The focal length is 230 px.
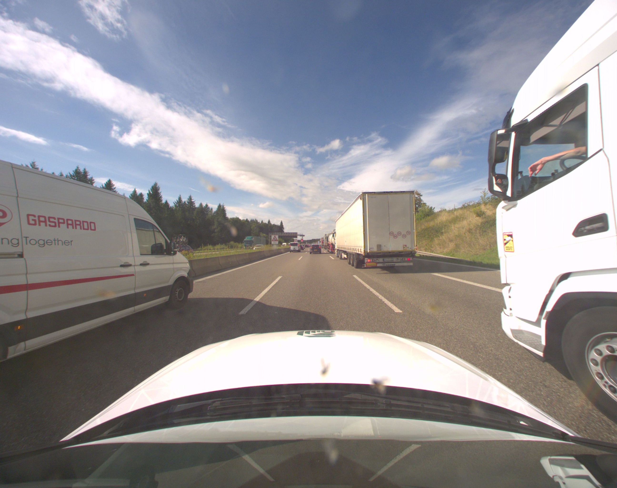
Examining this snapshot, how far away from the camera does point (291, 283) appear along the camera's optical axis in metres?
9.08

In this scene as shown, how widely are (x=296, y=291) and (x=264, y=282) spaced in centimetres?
246

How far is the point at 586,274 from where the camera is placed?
2104 mm

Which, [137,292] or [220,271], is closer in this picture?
[137,292]

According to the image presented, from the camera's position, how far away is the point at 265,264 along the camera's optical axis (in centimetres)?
1874

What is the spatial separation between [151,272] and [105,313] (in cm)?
114

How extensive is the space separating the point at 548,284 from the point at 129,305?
6.09 meters

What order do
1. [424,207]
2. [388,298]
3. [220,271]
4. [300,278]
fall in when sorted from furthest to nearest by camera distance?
1. [424,207]
2. [220,271]
3. [300,278]
4. [388,298]

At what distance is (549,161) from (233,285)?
897cm

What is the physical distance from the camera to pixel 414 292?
279 inches

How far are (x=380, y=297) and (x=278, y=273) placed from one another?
6.78m

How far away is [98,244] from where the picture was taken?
11.9ft

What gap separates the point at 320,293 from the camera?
714cm

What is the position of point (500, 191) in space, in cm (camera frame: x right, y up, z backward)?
(220, 58, -270)

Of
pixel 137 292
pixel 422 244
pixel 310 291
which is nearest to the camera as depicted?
pixel 137 292

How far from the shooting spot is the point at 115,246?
12.6ft

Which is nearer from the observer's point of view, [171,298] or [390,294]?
[171,298]

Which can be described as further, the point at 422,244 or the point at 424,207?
the point at 424,207

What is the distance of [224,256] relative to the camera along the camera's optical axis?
16.9 m

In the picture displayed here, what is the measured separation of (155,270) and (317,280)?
19.6 feet

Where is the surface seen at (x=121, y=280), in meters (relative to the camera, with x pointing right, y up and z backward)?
(-3.30, -0.64, -3.98)

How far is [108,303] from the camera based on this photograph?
3.73 meters

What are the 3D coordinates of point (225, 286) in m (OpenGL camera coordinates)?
(-3.30, -1.63, -8.70)
